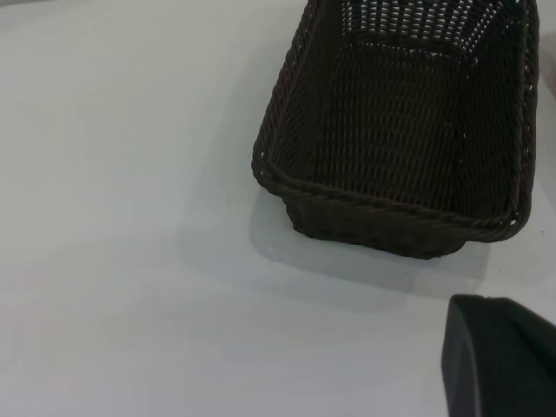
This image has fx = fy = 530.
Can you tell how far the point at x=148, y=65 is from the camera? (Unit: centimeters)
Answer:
63.0 centimeters
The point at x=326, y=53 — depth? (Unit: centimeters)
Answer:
57.0 centimeters
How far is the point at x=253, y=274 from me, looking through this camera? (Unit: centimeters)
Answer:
50.1 centimeters
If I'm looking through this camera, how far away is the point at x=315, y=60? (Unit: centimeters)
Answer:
53.1 centimeters
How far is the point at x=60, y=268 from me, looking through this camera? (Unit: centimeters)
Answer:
50.9 centimeters
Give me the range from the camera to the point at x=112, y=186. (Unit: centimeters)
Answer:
55.2 centimeters
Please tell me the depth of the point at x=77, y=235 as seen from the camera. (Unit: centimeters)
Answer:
52.5 centimeters
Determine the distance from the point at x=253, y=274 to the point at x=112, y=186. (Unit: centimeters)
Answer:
17.8 centimeters
